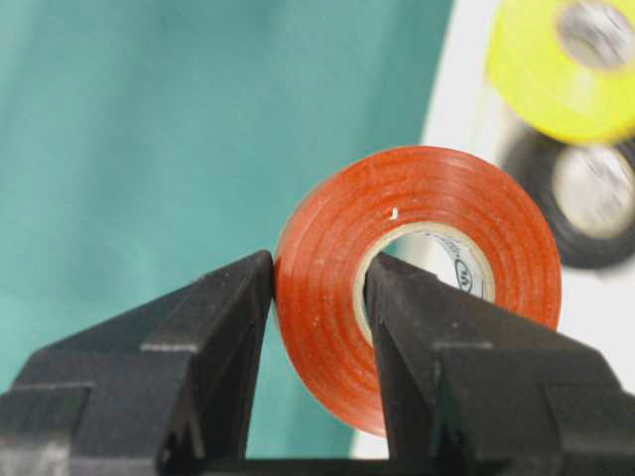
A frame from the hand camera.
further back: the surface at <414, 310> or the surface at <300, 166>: surface at <300, 166>
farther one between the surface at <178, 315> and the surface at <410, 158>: surface at <410, 158>
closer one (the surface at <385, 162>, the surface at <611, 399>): surface at <611, 399>
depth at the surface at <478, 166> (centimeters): 14.3
